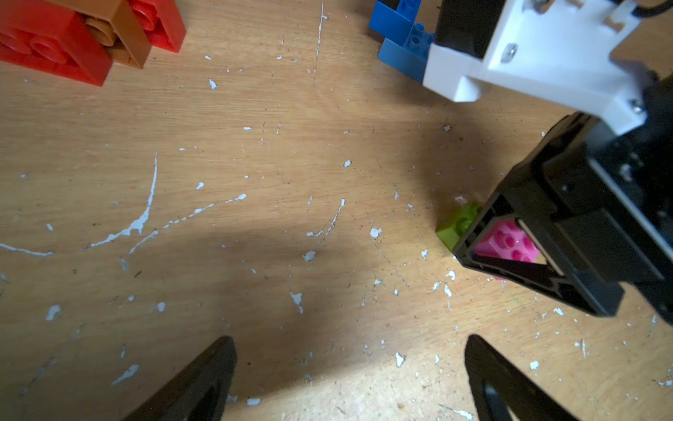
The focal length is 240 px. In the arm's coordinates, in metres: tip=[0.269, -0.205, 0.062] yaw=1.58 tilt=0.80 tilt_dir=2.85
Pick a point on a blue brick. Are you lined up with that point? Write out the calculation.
Blue brick: at (405, 57)
Going straight down, the gripper lands at: (318, 326)
Error right in the image ≈ 0.066 m
Error up in the image ≈ 0.196 m
Image right, in the arm's axes = (cos(yaw), sin(yaw)) = (cos(1.58), sin(1.58)) = (-0.009, 1.000)
Image up, in the arm's axes = (-sin(yaw), cos(yaw)) = (-1.000, -0.009)
Move = error right × image right + error up × image up = 0.066 × (-0.009, 1.000) + 0.196 × (-1.000, -0.009) = (-0.197, 0.064) m
New position = tip + move = (0.269, -0.205) + (-0.197, 0.064) = (0.072, -0.141) m
Length of the move = √((-0.197)² + 0.064²) = 0.207 m
Lined up (within 0.02 m)? 0.207 ≥ 0.02, so no
